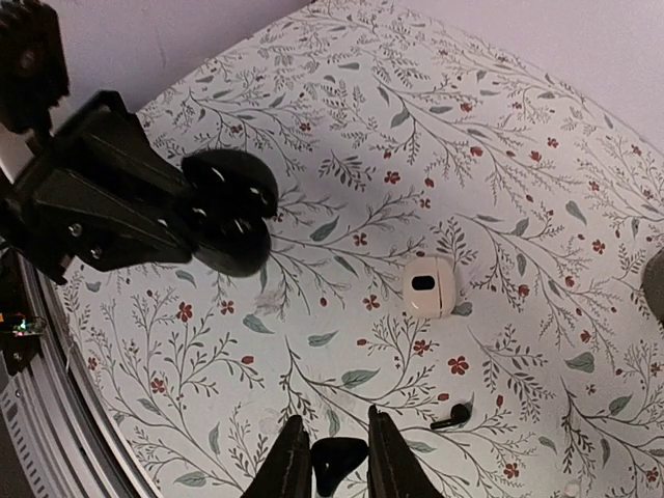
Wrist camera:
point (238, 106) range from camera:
0.444 m
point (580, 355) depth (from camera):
0.255 m
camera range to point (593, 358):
0.252 m
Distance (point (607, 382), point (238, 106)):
0.534 m
